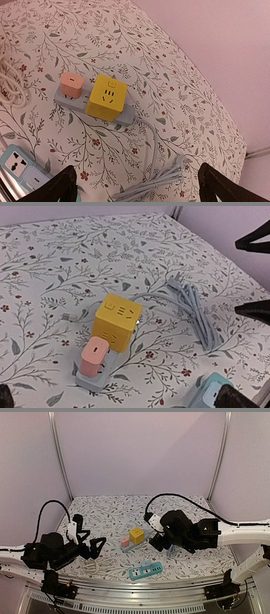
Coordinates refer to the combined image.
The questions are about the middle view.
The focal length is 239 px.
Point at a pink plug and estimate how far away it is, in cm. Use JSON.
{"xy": [96, 358], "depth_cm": 29.7}
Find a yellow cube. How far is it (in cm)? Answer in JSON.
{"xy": [116, 320], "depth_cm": 33.6}
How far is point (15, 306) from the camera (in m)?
0.425
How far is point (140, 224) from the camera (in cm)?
82.0
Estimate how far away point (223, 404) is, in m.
0.086
